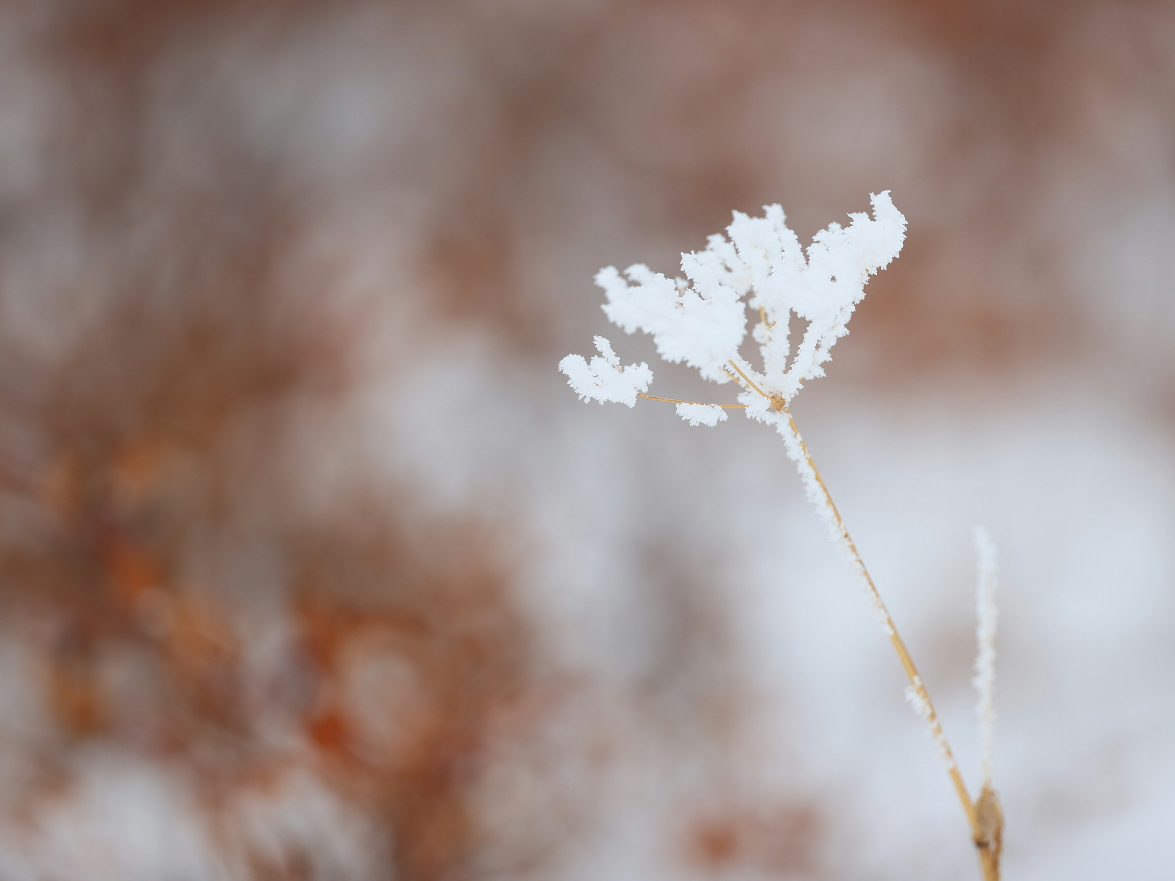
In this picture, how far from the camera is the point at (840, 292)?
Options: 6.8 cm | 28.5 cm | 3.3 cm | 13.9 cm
13.9 cm
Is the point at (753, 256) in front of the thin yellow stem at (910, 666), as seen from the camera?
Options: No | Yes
No
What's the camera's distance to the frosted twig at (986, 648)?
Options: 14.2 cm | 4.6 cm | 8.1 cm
14.2 cm
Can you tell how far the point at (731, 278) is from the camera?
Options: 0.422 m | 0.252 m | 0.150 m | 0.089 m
0.150 m
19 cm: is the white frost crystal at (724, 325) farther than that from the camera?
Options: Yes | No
No
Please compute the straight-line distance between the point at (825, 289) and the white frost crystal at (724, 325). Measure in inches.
0.6 in.
